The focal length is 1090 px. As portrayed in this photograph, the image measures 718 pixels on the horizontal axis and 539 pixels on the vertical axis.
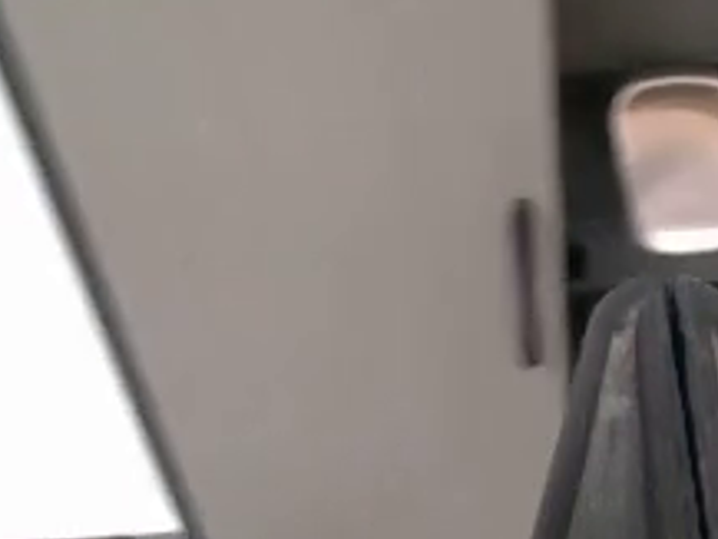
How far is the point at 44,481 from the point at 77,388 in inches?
5.04

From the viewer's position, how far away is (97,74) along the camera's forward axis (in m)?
0.479

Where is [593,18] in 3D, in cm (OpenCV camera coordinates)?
(15.6, -16.5, 71.4)

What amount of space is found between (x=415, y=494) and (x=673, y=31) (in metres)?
0.351

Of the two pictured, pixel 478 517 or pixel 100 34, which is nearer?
pixel 100 34

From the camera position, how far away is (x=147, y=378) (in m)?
0.585

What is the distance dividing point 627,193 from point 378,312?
0.154 metres

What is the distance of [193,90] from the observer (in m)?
0.480

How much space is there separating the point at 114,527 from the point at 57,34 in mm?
701

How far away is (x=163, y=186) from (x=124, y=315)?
0.269 feet

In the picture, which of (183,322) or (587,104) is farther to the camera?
(587,104)

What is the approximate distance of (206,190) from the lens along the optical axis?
0.511m

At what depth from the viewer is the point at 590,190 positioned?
0.593 metres

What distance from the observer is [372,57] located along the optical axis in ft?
1.515

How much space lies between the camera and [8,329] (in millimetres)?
924

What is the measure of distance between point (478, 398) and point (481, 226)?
4.45 inches

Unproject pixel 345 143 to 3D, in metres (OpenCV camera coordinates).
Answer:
(-0.003, -0.054, 0.490)

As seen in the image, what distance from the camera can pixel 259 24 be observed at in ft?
1.505

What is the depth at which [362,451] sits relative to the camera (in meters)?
0.611

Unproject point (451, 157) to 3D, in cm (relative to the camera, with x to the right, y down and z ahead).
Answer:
(4.3, -4.9, 48.8)

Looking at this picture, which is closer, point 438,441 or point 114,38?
point 114,38
